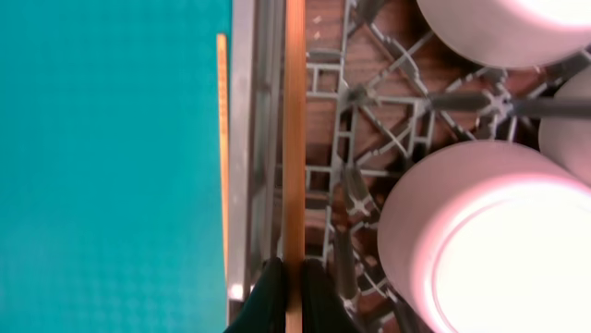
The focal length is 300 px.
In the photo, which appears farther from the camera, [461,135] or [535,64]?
[461,135]

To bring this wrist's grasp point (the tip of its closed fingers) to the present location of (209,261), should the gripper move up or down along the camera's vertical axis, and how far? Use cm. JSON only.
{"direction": "down", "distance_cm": 4.8}

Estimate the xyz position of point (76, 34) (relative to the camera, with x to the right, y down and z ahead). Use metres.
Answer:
(-0.172, -0.104, 0.236)

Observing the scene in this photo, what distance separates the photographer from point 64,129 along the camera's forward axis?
25.3 cm

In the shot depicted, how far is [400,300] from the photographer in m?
0.228

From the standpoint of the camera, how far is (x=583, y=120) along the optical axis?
0.145 m

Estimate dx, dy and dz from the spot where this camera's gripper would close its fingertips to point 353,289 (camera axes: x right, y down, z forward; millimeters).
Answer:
(32, 30, 61)

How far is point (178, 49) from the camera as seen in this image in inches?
8.94

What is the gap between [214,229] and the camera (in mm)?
251

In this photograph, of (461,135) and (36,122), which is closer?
(461,135)

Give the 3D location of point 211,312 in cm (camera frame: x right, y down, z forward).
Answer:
(-7.3, 13.2, 26.7)

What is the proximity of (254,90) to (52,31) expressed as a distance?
0.716 feet

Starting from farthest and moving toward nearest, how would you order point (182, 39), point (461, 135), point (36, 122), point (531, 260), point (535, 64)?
point (36, 122)
point (182, 39)
point (461, 135)
point (535, 64)
point (531, 260)

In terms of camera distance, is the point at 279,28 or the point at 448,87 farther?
the point at 448,87

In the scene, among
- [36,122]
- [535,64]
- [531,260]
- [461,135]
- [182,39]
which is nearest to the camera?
[531,260]

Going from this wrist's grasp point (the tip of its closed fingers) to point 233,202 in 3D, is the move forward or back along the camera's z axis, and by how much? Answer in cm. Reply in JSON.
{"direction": "forward", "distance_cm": 4.5}

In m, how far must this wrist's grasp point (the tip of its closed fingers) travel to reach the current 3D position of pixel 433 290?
0.086

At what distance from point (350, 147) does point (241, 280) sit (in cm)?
11.4

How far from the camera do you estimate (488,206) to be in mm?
131

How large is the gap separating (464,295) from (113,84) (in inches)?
10.89

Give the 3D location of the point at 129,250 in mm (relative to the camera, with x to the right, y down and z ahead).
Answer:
(-146, 76, 267)

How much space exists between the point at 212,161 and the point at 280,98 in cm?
9.6

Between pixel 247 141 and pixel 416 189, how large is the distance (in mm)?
94

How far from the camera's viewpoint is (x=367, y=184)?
0.223 m

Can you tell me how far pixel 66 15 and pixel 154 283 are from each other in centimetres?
23.4

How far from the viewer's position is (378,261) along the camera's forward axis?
0.233m

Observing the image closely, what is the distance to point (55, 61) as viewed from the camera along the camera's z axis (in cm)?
24.2
